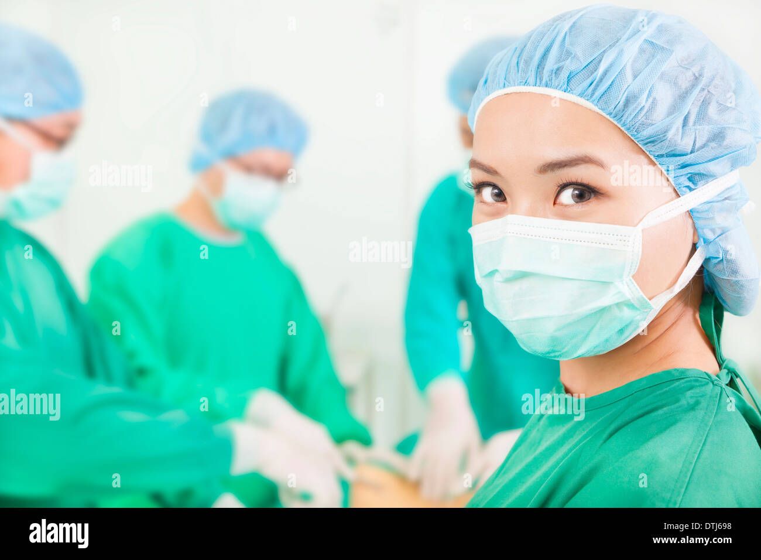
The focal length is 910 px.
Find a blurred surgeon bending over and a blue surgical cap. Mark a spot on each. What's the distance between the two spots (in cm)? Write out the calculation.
Blurred surgeon bending over: pixel (441, 322), depth: about 159.5 cm
Blue surgical cap: pixel (246, 127), depth: about 162.3 cm
Offset in the image plane: about 49.1 cm
Depth offset = 162.3 - 159.5 = 2.8 cm
Total distance = sqrt(offset in the image plane^2 + depth offset^2) = sqrt(49.1^2 + 2.8^2) = 49.2 cm
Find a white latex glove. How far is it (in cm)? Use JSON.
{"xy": [446, 440], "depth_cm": 159.7}
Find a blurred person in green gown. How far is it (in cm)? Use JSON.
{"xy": [228, 293], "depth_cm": 163.7}
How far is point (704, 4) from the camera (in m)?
1.512
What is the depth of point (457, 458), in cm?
159.3
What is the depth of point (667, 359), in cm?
109.5
